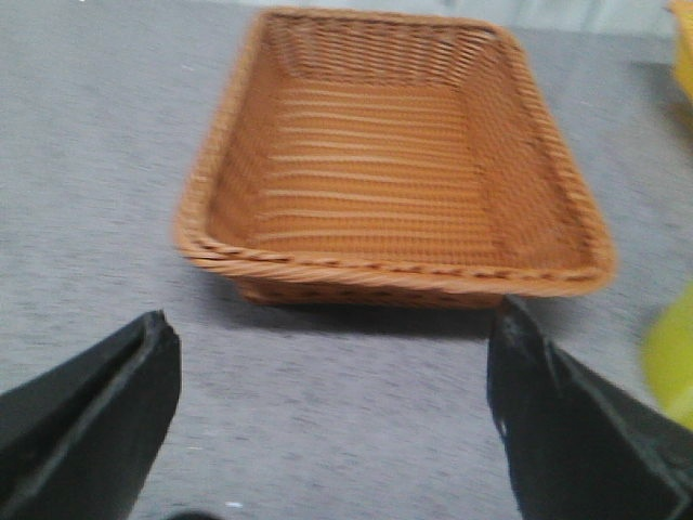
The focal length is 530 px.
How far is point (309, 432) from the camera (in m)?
0.27
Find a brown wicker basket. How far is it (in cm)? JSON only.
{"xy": [386, 163], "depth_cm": 43.4}
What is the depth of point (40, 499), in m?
0.07
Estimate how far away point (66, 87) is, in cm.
49.0
